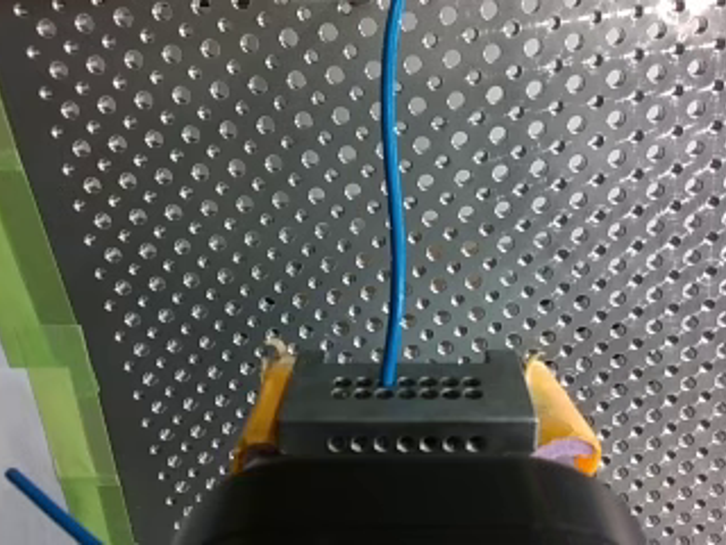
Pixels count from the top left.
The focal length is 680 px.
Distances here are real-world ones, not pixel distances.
Q1. How far is it from the spot at pixel [248, 76] over to the spot at pixel [439, 110]? A rough figure will do.
A1. 4 inches

Q2. What's the depth to the spot at pixel [318, 300]? A rough figure will do.
A2. 16 inches

Q3. what is distance of the spot at pixel [241, 139] to the camera
A rough figure will do.
A3. 14 inches

Q4. From the viewpoint of this shot, is the spot at pixel [511, 162] under 8.1 inches away? (yes/no)
A4. no

Q5. Length of the straight line joining the spot at pixel [241, 139] and the spot at pixel [41, 178]? A rough figure will do.
A5. 4 inches

Q6. Would you say the spot at pixel [439, 110] sits under 30 inches away from the camera? (yes/no)
A6. yes

Q7. Estimate the true distance between the spot at pixel [568, 319] and the spot at pixel [511, 162]. A rough figure will do.
A7. 4 inches

Q8. What's the depth to the spot at pixel [248, 76]? A rough figure will do.
A8. 14 inches

